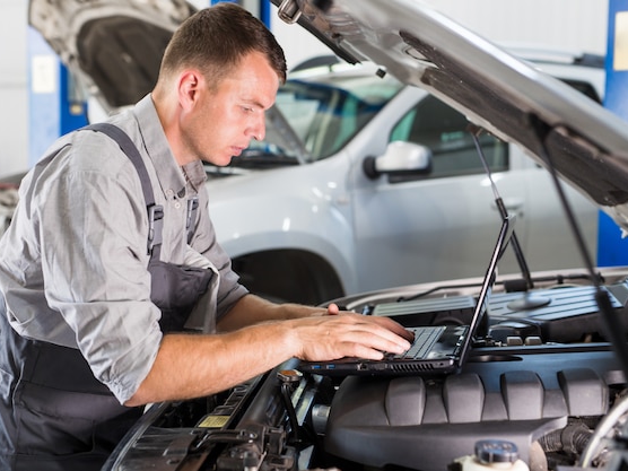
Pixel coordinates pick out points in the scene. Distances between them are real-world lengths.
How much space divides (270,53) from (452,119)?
2674 millimetres

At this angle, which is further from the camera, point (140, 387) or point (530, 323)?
point (530, 323)

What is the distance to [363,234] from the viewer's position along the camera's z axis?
394 cm

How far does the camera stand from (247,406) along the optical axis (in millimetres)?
1650

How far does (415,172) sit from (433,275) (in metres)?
0.56

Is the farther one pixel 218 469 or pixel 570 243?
pixel 570 243

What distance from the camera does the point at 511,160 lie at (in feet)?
14.4

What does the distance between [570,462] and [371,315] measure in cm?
53

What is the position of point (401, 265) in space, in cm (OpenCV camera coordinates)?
(40, 14, 404)

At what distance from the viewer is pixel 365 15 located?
1.45 meters

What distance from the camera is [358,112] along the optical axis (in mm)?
4113

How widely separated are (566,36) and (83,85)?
4753 mm

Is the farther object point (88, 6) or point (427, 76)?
point (88, 6)

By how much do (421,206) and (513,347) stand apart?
238 cm

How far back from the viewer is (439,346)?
5.44 feet

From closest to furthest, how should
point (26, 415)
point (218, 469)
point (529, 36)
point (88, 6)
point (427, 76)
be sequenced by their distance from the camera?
point (218, 469) < point (26, 415) < point (427, 76) < point (88, 6) < point (529, 36)

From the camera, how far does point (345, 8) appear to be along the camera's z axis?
1463 mm

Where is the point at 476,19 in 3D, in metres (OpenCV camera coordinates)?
(1.42, -1.89, 7.69)

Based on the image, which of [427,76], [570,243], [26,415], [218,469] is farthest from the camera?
[570,243]

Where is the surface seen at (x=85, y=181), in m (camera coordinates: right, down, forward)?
(-0.40, -0.09, 1.53)

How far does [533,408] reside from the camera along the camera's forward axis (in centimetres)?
142

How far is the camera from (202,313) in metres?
1.91

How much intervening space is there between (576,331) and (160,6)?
7.35ft
